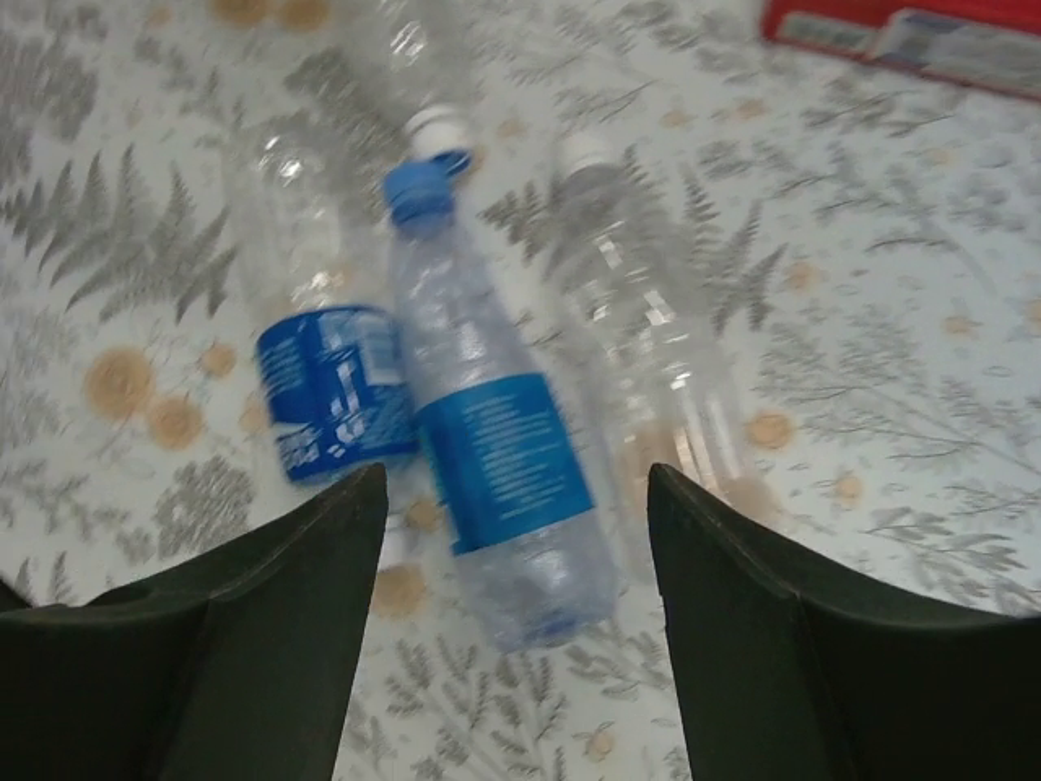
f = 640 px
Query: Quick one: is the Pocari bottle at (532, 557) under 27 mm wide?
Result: nope
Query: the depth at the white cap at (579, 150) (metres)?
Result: It's roughly 0.303 m from the lens.
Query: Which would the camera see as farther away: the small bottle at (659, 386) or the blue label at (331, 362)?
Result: I'd go with the small bottle.
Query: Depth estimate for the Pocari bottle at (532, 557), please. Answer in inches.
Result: Somewhere near 10.0 in.
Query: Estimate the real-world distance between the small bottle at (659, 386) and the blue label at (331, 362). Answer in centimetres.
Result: Roughly 15.6 cm in a straight line.
